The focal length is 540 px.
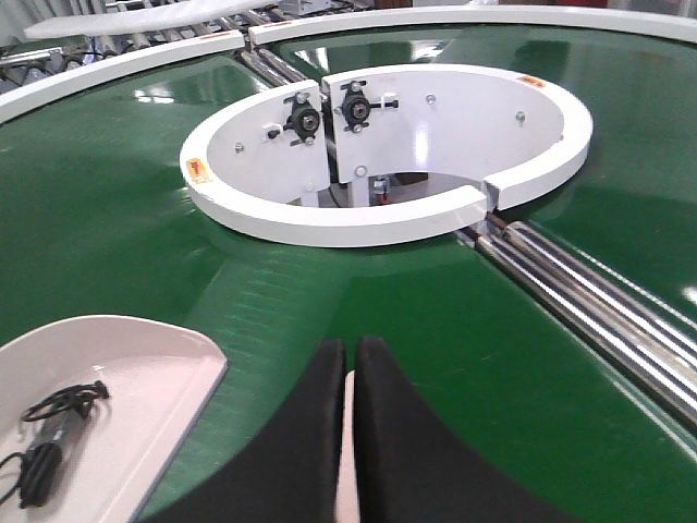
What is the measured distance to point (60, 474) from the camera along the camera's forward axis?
0.431 meters

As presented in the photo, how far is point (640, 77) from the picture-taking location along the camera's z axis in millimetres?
1076

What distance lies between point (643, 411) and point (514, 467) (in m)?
0.120

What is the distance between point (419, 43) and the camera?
1434mm

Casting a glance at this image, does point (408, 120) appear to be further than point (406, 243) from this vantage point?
Yes

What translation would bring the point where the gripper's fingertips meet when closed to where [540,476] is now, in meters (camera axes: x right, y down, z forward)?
(0.140, 0.141, 0.277)

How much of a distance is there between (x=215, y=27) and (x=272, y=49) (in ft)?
1.636

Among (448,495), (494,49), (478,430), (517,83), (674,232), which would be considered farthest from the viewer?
(494,49)

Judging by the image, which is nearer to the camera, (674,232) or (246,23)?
(674,232)

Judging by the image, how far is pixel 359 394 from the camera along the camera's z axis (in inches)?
3.90

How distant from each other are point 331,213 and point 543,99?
0.493 meters

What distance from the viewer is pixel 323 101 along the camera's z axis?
43.27 inches

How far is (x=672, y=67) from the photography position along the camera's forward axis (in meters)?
1.111

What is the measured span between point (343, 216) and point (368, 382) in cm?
55.2

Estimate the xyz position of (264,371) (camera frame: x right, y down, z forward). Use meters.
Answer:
(-0.079, 0.120, 0.505)

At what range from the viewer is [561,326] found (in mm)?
520

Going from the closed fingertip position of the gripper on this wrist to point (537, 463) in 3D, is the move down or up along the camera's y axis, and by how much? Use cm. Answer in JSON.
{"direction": "down", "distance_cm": 13.5}

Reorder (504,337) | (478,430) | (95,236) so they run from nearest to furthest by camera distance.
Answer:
(478,430)
(504,337)
(95,236)

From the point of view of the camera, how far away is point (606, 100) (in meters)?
0.995

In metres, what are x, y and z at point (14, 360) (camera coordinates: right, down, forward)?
(-0.291, 0.102, 0.473)

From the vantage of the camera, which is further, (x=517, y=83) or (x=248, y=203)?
(x=517, y=83)

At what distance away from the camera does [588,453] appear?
1.338 feet

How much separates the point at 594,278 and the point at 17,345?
0.563 metres

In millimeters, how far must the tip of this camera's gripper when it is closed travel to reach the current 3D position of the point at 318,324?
435

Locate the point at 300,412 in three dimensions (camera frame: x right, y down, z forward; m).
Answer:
(-0.008, 0.029, 0.091)

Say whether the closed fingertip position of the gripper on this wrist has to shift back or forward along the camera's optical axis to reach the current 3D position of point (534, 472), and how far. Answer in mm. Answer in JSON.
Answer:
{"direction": "forward", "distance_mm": 280}

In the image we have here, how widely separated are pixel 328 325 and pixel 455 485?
48.5 centimetres
